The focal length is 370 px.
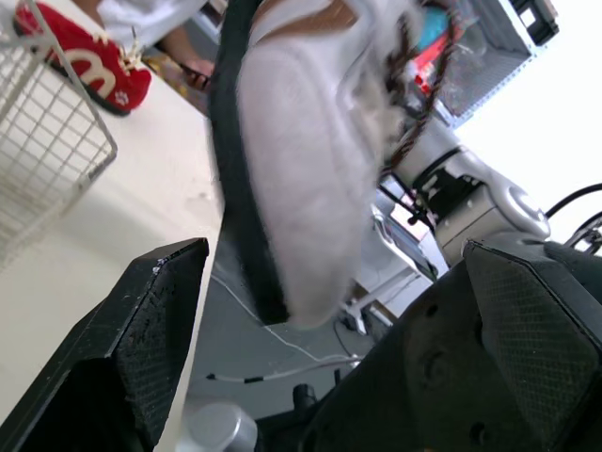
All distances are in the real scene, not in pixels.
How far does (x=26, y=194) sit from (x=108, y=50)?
24.1 cm

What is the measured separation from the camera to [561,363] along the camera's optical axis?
63mm

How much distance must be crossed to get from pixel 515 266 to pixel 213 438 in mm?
453

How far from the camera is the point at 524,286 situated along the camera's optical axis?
74mm

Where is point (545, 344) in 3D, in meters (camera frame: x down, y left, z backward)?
(0.022, -0.044, -0.067)

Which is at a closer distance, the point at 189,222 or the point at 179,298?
the point at 179,298

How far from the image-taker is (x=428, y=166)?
341 mm

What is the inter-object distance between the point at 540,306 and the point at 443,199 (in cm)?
27.8

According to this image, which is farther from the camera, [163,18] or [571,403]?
[163,18]

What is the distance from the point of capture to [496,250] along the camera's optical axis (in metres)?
0.088

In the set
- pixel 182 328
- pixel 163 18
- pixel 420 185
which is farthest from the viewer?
pixel 163 18

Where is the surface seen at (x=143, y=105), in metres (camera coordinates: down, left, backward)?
(-0.174, 0.242, -0.551)

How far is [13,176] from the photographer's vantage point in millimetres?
297

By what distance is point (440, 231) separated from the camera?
0.325 metres

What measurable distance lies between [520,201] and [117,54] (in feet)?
1.561

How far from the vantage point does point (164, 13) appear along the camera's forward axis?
918 millimetres

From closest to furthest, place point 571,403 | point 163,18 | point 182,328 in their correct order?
point 571,403 < point 182,328 < point 163,18

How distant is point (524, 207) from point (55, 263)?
1.200 ft

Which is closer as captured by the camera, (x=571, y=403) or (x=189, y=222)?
(x=571, y=403)

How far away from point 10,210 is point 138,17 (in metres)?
0.781

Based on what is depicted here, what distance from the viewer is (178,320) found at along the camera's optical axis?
8.0cm

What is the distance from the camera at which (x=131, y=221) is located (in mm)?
372

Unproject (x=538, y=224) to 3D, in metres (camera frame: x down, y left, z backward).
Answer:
(0.002, -0.178, -0.280)
